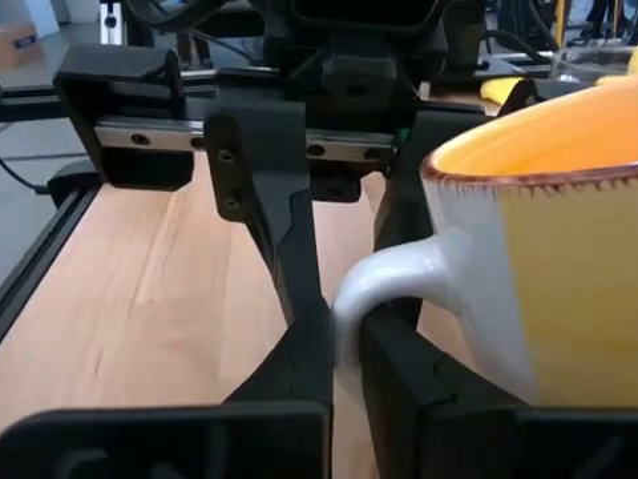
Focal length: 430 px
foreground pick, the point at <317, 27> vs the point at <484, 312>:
point at <484, 312>
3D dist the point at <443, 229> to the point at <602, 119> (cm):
8.3
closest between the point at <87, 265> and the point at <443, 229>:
point at <443, 229>
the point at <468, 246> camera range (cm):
8.5
